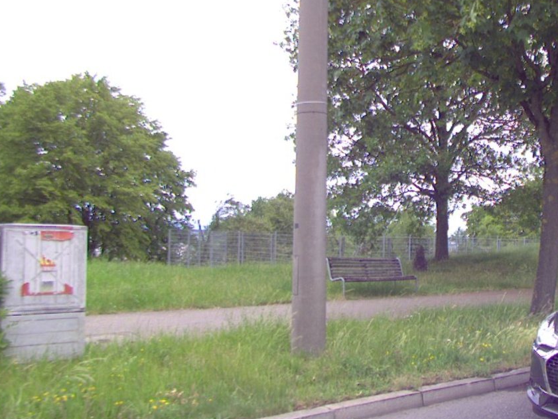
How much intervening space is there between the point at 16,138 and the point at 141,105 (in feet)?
31.1

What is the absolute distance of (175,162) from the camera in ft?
167

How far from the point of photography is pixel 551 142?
9.43 m

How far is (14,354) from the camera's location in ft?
21.7

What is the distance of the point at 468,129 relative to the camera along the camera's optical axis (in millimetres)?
18154

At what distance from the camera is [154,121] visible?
50146 mm

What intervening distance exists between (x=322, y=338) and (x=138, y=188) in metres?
36.0

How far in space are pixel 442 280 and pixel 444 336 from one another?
877 cm

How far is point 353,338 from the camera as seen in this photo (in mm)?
7907

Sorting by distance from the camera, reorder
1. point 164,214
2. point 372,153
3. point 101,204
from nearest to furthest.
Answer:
point 372,153 < point 101,204 < point 164,214

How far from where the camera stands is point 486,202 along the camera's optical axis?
21685 mm

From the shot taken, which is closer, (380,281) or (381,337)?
(381,337)

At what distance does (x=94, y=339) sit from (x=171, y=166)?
44.1 meters

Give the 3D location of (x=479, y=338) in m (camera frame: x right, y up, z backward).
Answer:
(2.52, -1.56, -7.98)

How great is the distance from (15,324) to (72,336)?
1.85m

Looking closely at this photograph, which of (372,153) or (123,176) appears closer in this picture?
(372,153)

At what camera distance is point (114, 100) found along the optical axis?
152 ft

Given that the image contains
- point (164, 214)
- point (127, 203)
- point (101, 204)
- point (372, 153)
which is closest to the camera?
point (372, 153)

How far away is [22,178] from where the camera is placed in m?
41.3

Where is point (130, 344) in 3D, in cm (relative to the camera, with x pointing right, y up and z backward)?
(-160, -143, -751)

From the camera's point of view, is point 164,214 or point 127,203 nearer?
point 127,203

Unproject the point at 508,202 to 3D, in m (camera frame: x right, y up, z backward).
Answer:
(6.34, 0.19, -17.53)

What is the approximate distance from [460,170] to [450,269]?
13.2ft
